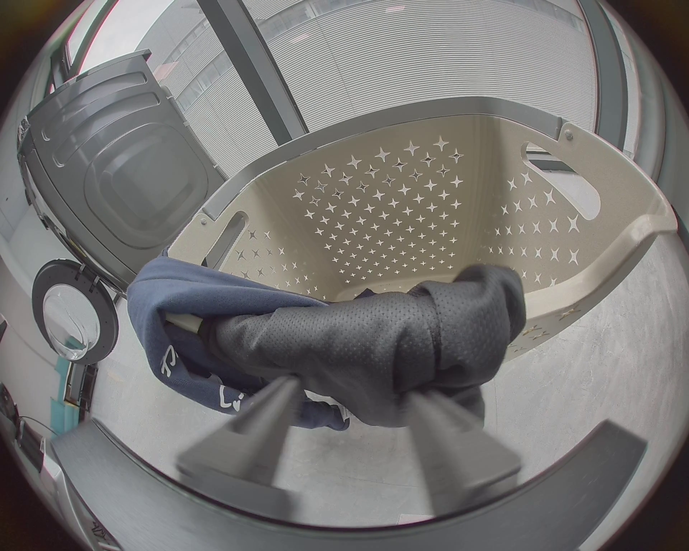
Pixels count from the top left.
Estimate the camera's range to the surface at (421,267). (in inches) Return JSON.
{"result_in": 15.7}
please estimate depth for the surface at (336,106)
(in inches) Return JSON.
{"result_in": 22.7}
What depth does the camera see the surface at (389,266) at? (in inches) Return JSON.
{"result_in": 16.1}
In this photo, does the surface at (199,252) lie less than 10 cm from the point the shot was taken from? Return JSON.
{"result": false}
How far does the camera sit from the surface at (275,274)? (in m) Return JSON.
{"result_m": 0.294}
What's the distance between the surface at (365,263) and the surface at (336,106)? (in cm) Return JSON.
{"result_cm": 66.9}
